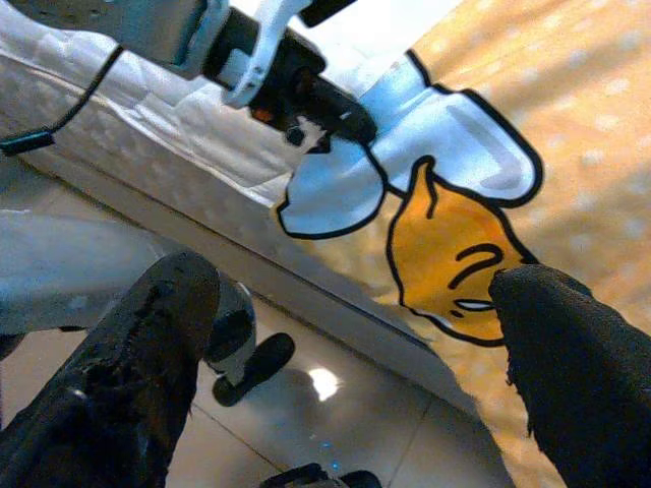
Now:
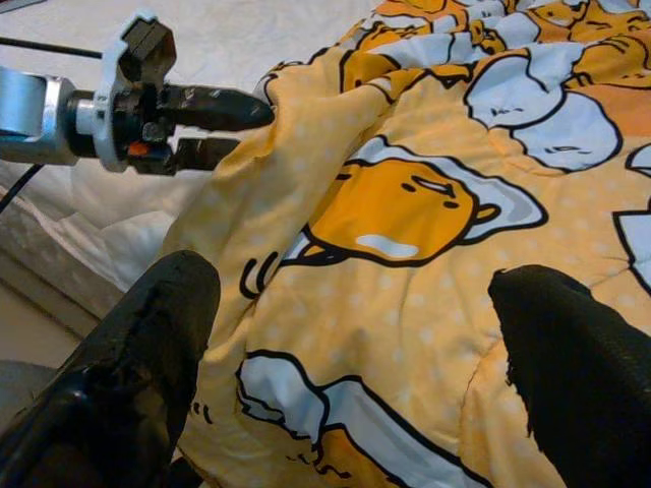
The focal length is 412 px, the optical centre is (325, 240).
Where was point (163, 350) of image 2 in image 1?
on the gripper
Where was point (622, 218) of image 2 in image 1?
out of view
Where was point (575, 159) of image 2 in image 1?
out of view
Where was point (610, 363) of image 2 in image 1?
on the gripper
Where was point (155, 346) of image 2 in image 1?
on the gripper
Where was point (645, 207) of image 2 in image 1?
out of view
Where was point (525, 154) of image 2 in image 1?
out of view
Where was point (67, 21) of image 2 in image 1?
out of view
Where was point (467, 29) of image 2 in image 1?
out of view
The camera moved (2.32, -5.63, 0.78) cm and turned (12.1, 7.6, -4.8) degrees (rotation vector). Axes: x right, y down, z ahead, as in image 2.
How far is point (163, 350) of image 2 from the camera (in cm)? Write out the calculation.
Match in image 1: it moves with the camera, so can't triangulate
Depth ≈ 7.1 cm
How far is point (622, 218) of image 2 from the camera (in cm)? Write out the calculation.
Match in image 1: out of view, so can't triangulate
Depth ≈ 33.9 cm
